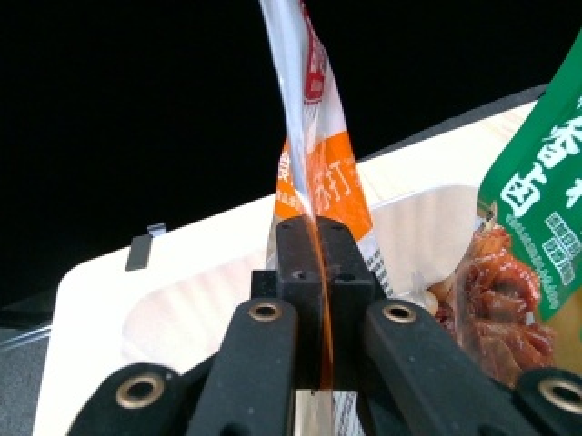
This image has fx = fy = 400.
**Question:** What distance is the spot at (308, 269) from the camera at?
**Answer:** 3.2 inches

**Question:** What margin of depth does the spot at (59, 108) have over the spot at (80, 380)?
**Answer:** 17.1 inches

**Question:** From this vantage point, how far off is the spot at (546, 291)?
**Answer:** 6.8 inches

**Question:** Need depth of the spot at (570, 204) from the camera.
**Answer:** 6.9 inches

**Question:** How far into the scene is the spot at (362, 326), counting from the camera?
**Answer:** 2.9 inches

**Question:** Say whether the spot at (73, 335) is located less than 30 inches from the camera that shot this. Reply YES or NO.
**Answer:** YES

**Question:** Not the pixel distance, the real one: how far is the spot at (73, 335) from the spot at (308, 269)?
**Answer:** 13.1 inches

